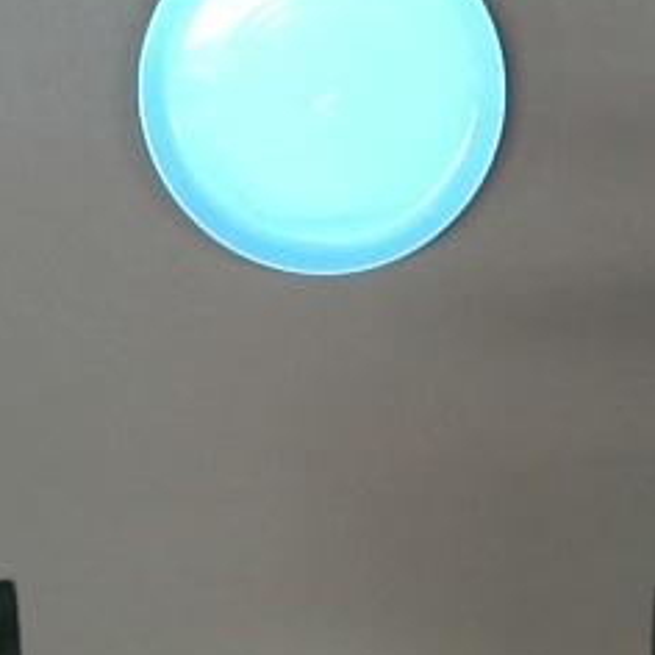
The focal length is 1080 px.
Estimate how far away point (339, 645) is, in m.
0.61
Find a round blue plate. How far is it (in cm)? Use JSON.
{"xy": [323, 62], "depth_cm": 55.2}
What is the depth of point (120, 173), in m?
0.57
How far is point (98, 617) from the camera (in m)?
0.61
